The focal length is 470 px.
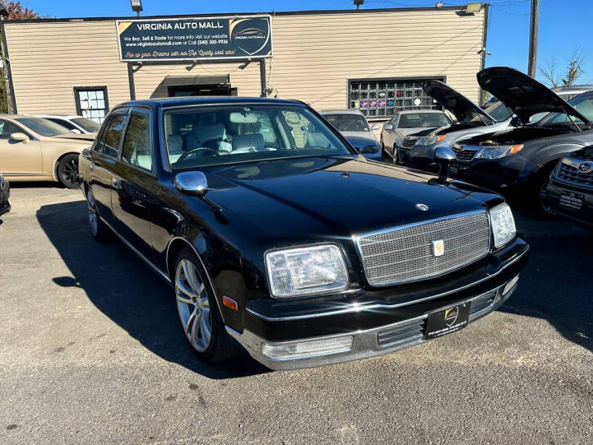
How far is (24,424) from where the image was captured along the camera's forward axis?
2389 millimetres

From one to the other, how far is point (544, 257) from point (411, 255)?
3.05m

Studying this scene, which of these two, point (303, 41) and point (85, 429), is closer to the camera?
point (85, 429)

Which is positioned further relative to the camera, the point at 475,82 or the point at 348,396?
the point at 475,82

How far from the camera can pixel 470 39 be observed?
16821 millimetres

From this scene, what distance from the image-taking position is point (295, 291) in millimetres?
2221

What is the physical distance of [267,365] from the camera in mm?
2280

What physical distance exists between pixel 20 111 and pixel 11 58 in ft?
5.93

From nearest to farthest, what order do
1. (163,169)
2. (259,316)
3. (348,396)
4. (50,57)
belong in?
(259,316), (348,396), (163,169), (50,57)

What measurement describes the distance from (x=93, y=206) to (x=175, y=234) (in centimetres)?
300

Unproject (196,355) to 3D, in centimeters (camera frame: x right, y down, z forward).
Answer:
(-62, 83, 294)

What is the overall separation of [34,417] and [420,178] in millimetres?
2677

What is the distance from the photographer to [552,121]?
7167 mm

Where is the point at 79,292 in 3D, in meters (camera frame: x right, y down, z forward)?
(-1.93, 0.62, 4.16)

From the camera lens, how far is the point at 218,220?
99.0 inches

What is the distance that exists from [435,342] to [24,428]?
2.44 m

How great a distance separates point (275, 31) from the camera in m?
16.7

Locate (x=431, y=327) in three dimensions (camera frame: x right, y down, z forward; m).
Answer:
(0.68, 0.53, 2.41)

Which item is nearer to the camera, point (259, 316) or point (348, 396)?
point (259, 316)

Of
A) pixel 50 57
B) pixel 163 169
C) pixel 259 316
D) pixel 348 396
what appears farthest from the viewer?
pixel 50 57

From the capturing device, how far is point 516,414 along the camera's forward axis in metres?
2.41

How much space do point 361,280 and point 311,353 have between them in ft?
1.40

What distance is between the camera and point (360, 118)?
458 inches
